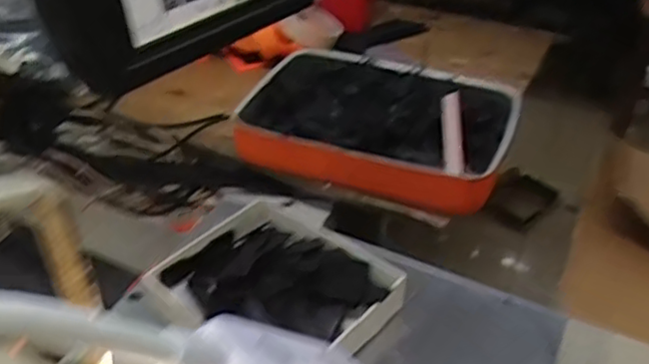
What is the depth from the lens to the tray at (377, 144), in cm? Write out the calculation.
Opposite edges: (241, 103), (503, 159)
Physical size across the view ≈ 28.9 cm
Size in pixels = √((503 - 241)² + (159 - 103)²) = 268 px
Focal length ≈ 680 px
Distance = focal length · physical size / size in pixels = 680 · 28.9 / 268 = 73.3 cm
